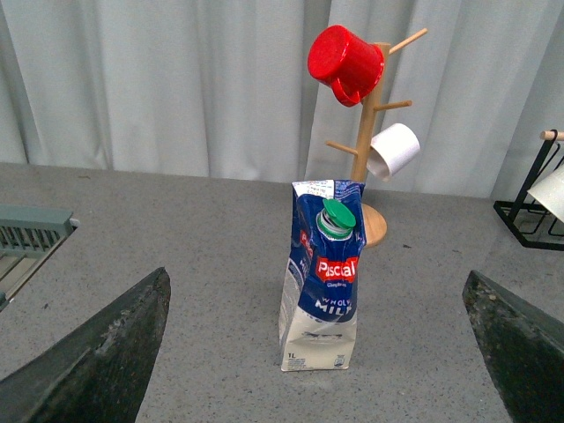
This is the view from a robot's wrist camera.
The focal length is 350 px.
Looking at this photo, what's the depth of the surface at [90, 331]?
=> 2.8 inches
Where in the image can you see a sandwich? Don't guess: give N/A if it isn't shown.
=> N/A
Straight-line distance, the surface at [93, 135] to the red cup at [345, 63]? Don't guess: give N/A if it isn't shown.
=> 21.5 inches
How far away does the surface at [358, 217] sit from the point where this was shot?
=> 11.5 inches
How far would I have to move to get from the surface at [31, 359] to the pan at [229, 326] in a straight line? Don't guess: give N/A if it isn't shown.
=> N/A
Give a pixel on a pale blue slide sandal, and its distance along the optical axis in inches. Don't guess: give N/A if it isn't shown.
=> N/A
